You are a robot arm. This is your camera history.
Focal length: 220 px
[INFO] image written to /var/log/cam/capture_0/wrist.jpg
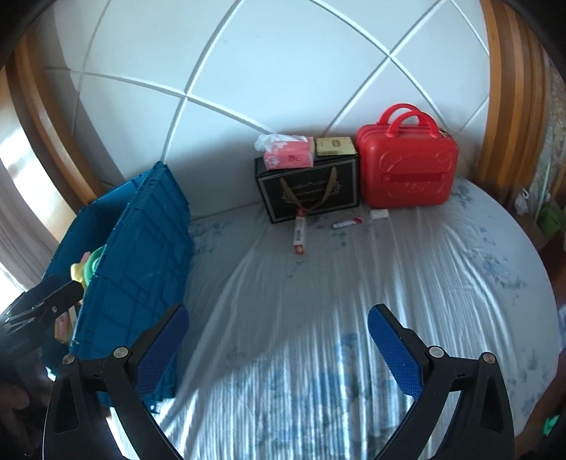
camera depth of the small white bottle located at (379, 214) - 57.2 centimeters.
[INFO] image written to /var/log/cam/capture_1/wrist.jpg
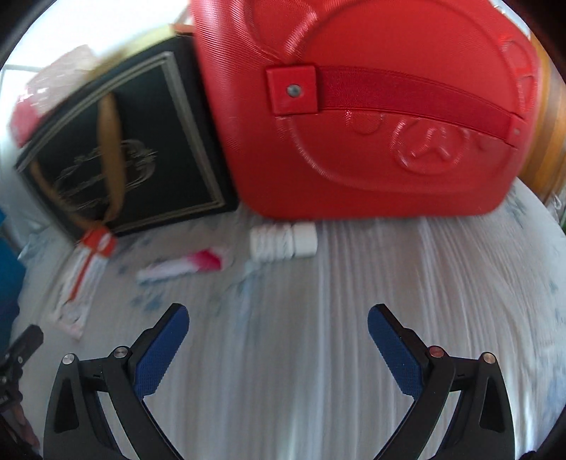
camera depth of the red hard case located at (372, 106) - 9.6 centimeters.
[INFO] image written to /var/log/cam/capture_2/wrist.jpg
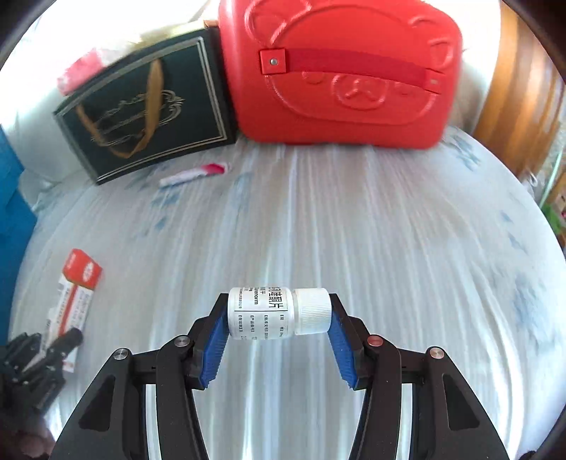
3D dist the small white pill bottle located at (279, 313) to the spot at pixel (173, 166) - 27.7 centimeters.
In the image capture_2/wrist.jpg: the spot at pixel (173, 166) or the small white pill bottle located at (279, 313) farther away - The spot at pixel (173, 166).
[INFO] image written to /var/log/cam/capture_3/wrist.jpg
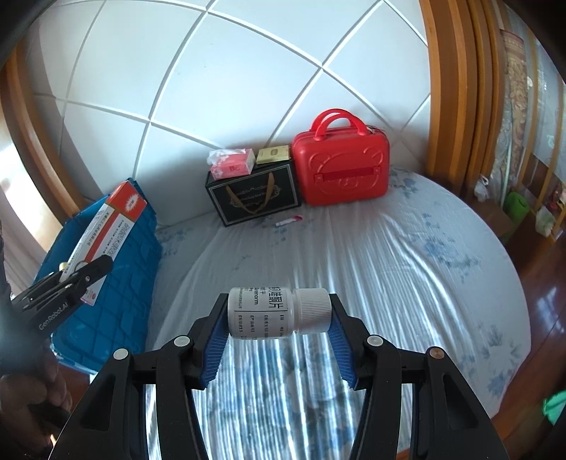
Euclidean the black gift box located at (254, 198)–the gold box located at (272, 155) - 15.1 centimeters.
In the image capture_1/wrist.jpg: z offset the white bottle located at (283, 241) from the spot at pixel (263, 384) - 4.8 centimeters.
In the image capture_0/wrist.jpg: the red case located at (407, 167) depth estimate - 46.6 centimeters.
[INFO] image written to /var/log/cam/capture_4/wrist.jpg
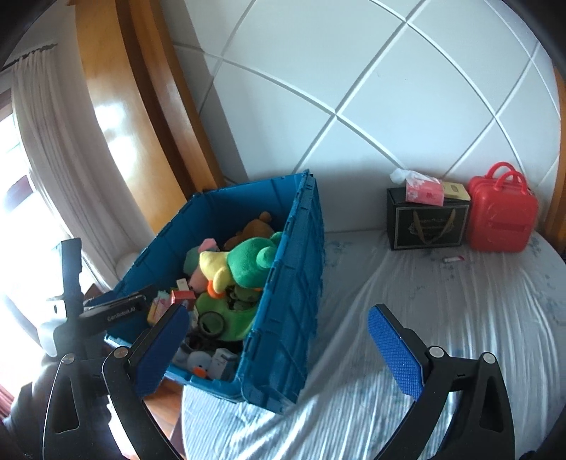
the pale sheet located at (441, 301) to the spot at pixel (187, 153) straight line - 90.7 centimeters.
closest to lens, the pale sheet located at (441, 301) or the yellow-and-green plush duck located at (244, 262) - The yellow-and-green plush duck.
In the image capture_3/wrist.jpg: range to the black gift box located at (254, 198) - 68.8 centimeters.
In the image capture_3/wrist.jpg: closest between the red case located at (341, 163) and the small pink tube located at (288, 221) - The red case.
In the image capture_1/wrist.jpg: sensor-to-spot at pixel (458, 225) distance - 17.1 centimeters.
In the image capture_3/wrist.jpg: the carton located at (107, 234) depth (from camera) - 17.0 centimeters.
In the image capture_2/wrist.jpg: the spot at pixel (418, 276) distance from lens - 16.1 centimeters.
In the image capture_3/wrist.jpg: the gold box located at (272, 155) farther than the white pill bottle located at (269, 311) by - 54.1 centimeters.
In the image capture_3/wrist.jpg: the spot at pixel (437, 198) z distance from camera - 61.9 centimeters.
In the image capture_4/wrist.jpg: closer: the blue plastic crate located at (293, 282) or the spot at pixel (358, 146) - The blue plastic crate located at (293, 282).
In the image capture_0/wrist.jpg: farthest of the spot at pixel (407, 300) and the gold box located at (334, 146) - The gold box located at (334, 146).
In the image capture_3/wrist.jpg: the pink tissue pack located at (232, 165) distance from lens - 58.4 centimeters.
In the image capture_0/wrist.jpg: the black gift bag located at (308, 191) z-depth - 58.3 centimeters.
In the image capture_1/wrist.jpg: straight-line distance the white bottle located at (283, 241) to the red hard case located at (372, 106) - 11.5 centimeters.
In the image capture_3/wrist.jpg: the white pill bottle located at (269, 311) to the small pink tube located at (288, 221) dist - 60.7 centimeters.
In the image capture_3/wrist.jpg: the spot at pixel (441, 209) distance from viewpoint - 58.4 centimeters.
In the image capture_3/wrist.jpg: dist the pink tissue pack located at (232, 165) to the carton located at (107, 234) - 46.6 centimeters.
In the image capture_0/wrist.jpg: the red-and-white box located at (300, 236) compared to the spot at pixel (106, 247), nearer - The spot at pixel (106, 247).
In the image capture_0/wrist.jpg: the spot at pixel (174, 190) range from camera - 53.9 centimeters.
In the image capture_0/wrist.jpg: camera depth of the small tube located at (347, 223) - 59.3 centimeters.
